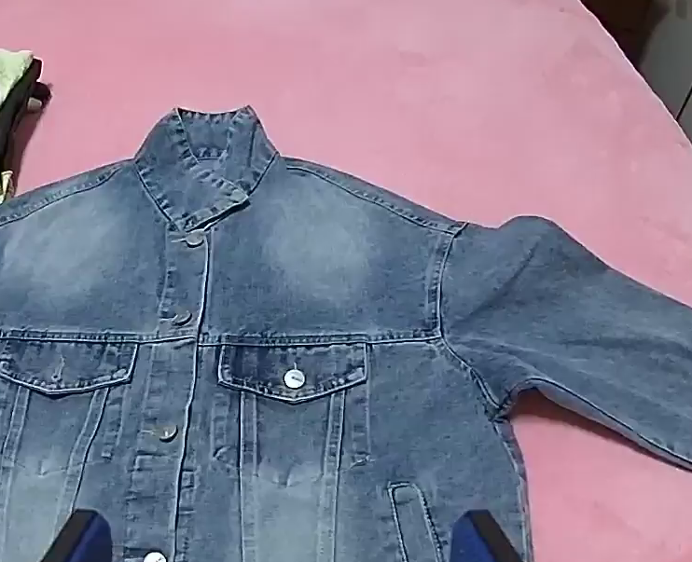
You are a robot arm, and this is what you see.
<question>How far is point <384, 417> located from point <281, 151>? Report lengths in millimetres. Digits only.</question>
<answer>341</answer>
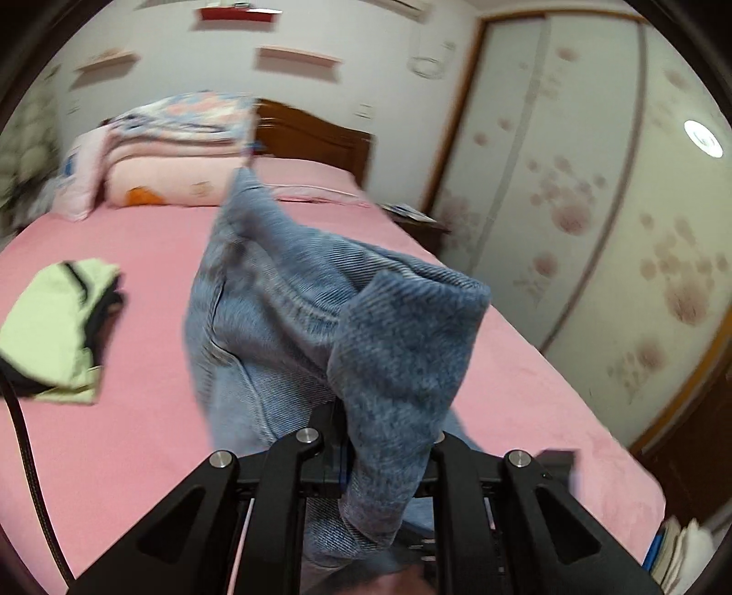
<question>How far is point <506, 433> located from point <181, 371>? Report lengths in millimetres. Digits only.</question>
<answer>481</answer>
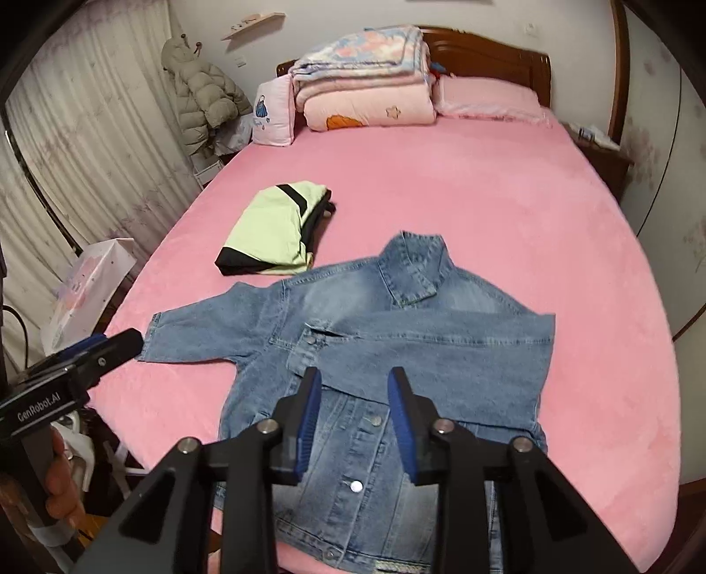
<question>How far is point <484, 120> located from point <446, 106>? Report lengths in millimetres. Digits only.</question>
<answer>201</answer>
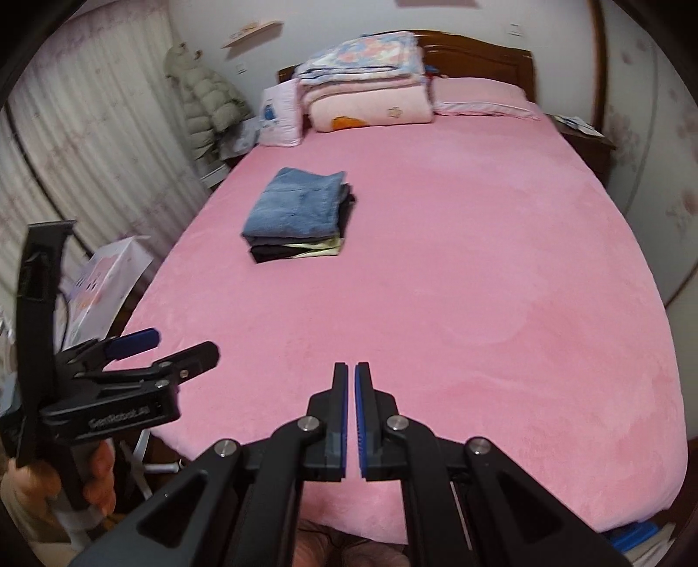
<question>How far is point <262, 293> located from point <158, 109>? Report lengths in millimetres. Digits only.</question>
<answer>1926</answer>
